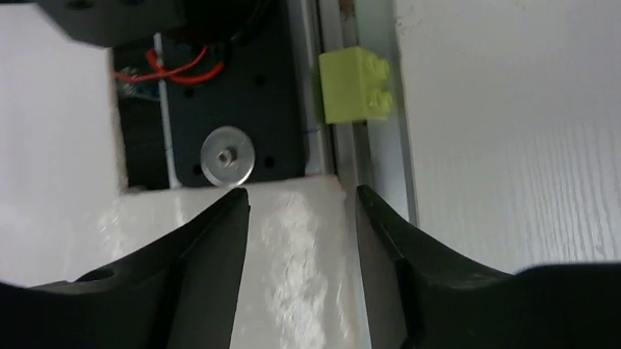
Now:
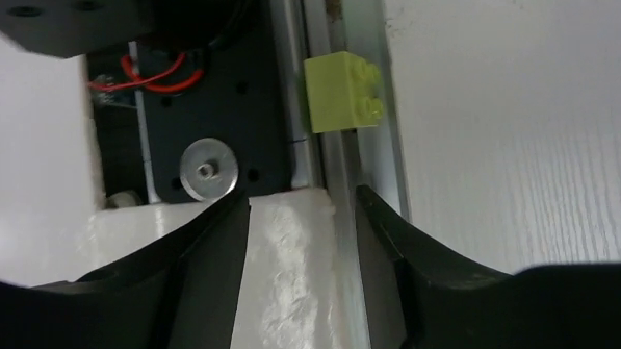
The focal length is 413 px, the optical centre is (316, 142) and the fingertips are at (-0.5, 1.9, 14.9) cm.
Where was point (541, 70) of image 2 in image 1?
[542, 68]
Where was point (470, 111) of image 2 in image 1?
[474, 106]
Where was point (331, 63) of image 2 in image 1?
[344, 58]
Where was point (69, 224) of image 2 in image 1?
[92, 209]
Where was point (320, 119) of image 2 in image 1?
[333, 110]
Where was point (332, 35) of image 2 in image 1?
[345, 32]
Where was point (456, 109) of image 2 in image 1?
[460, 104]
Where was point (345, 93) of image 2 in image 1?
[356, 87]
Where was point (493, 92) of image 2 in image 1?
[496, 88]
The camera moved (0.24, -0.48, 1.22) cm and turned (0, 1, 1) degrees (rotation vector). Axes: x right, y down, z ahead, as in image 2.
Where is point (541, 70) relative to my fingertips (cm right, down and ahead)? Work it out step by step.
Match in image 1: (542, 68)
Lens distortion: small, but the point shifts too little to triangulate reliably
Depth ≈ 16.1 cm
Right of the camera = (x - centre x) * depth / focal length = (541 - 316) * 16.1 / 413 = 8.8 cm
Down from the camera = (y - centre y) * depth / focal length = (70 - 142) * 16.1 / 413 = -2.8 cm
From the fingertips = (right, down, depth) - fingertips = (8.8, -2.8, 16.1) - (-0.5, 1.9, 14.9) = (9.3, -4.7, 1.2) cm
If I closed now, would that point be between the fingertips? no
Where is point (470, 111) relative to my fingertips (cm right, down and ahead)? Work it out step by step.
Match in image 1: (474, 106)
Lens distortion: small
Without the rotation = (474, 106) rotated by (0, -1, -1) degrees = (465, 104)
Parallax in y = 104 - 111 = -7 px, too small to triangulate
Depth ≈ 16.9 cm
Right of the camera = (x - centre x) * depth / focal length = (470 - 316) * 16.9 / 413 = 6.3 cm
Down from the camera = (y - centre y) * depth / focal length = (111 - 142) * 16.9 / 413 = -1.3 cm
From the fingertips = (right, down, depth) - fingertips = (6.3, -1.3, 16.9) - (-0.5, 1.9, 14.9) = (6.8, -3.2, 2.0) cm
If I closed now, would that point be between the fingertips? no
